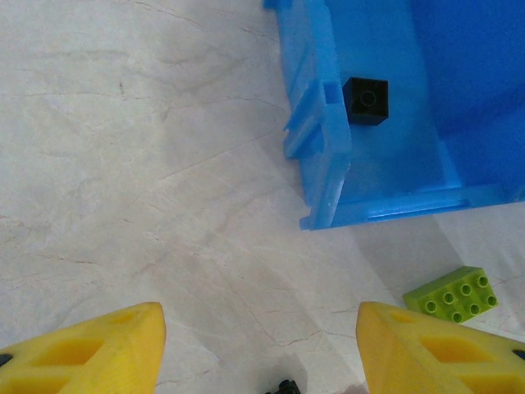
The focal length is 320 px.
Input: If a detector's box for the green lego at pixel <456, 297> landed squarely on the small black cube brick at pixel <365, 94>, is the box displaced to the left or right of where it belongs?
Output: left
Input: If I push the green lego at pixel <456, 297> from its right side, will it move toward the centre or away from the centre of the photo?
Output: toward the centre
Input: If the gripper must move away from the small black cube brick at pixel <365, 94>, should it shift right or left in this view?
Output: left
